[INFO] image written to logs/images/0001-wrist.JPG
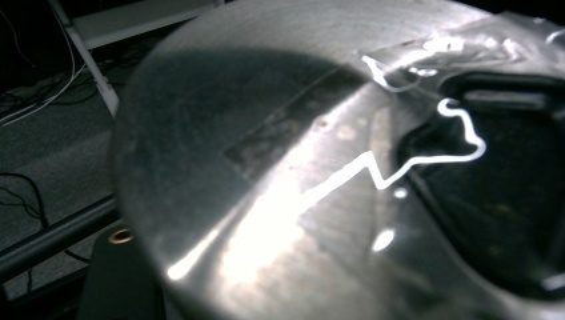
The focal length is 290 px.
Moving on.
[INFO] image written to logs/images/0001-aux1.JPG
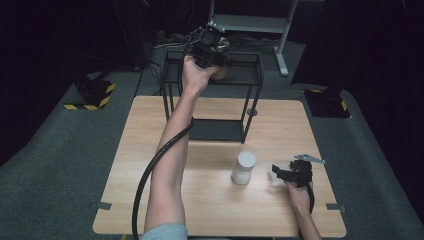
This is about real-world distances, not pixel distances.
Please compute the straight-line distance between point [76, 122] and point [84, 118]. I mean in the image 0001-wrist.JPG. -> 0.04 metres
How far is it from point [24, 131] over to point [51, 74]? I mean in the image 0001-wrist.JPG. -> 0.43 metres
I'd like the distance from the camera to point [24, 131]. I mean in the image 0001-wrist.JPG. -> 1.34 metres
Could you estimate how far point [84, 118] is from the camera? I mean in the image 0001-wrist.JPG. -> 1.40 metres
